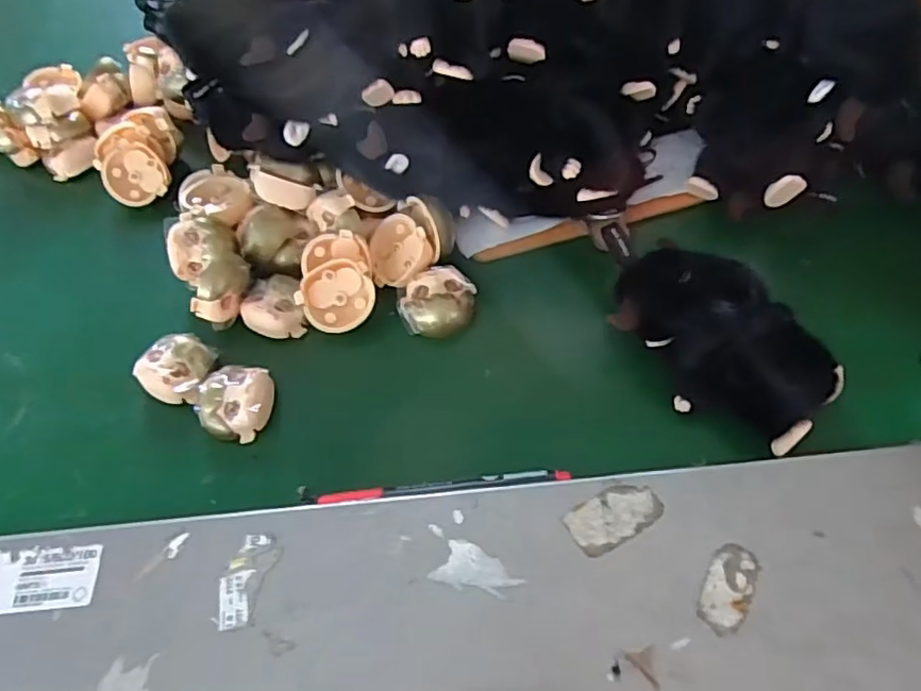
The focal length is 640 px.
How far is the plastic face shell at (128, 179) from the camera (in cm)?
51.2
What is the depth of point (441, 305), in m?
0.424
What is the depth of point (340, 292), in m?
0.429
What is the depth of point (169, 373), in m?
0.407
